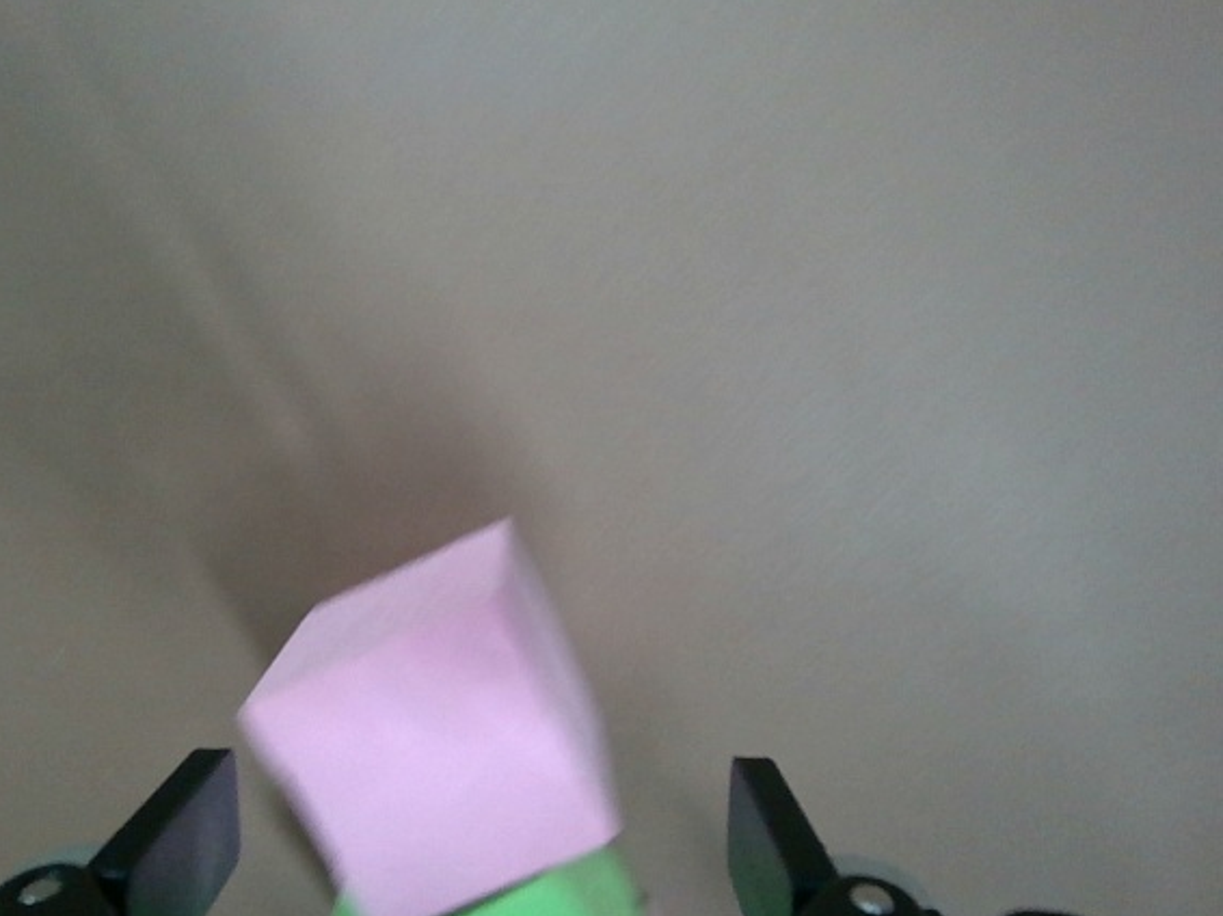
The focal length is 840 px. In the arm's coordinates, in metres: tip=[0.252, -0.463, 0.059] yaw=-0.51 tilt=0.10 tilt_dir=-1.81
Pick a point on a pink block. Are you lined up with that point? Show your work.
Pink block: pixel (424, 722)
Going straight down, the gripper lands at: (485, 797)
Gap right in the image: about -0.012 m
Gap up in the image: about 0.016 m
Image right, in the arm's axes = (cos(yaw), sin(yaw)) = (cos(-0.51), sin(-0.51)) = (0.873, -0.488)
Image up, in the arm's axes = (-sin(yaw), cos(yaw)) = (0.488, 0.873)
Move = gap right * image right + gap up * image up = -0.012 * (0.873, -0.488) + 0.016 * (0.488, 0.873) = (-0.003, 0.020) m
New position = tip + move = (0.252, -0.463) + (-0.003, 0.020) = (0.249, -0.443) m
Length of the move = sqrt((-0.003)^2 + 0.020^2) = 0.02022 m
Lined up (within 0.02 m)? 0.02022 >= 0.02, so no
